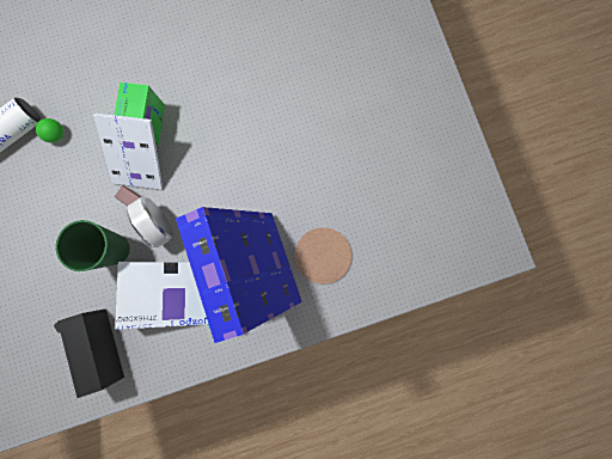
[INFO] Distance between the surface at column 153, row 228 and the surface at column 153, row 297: 4.6 inches
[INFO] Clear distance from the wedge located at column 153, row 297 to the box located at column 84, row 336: 1.5 inches
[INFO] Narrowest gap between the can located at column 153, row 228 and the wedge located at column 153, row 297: 1.0 inches
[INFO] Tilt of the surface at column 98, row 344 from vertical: 0 degrees
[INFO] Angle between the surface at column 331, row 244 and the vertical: 90 degrees
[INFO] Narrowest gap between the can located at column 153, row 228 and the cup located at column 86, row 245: 1.4 inches
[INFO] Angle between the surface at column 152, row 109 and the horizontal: 90 degrees
